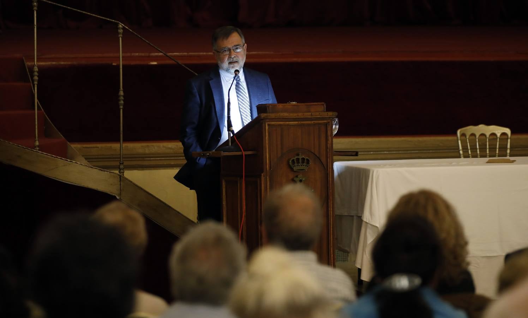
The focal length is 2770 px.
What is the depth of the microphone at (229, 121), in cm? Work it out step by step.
Edges: (235, 70), (233, 151)
Actual size across the line of sight ≈ 38.8 cm
Size in the image = √((235 − 233)² + (151 − 70)²) = 81 px
Depth = focal length × actual size ÷ size in the image = 2770 × 38.8 ÷ 81 = 1326.9 cm
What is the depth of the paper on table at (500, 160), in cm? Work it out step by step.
Edges: (486, 160), (516, 160)
Actual size across the line of sight ≈ 14.7 cm
Size in the image = 516 − 486 = 30 px
Depth = focal length × actual size ÷ size in the image = 2770 × 14.7 ÷ 30 = 1357.3 cm
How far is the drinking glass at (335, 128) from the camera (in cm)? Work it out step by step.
Edges: (335, 117), (335, 135)
Actual size across the line of sight ≈ 8.4 cm
Size in the image = 135 − 117 = 18 px
Depth = focal length × actual size ÷ size in the image = 2770 × 8.4 ÷ 18 = 1292.7 cm
